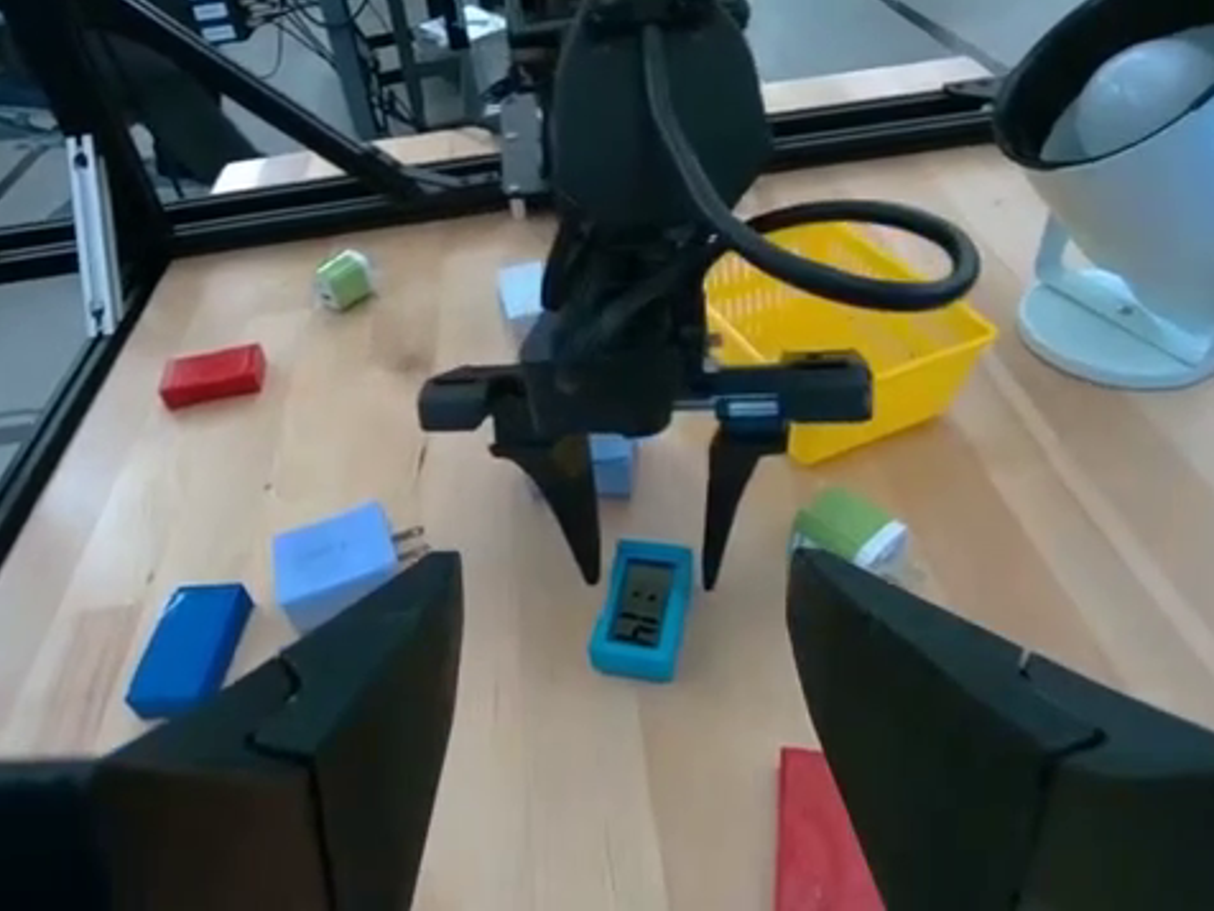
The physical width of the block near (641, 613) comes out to 37 mm.
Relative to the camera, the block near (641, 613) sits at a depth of 354 mm.
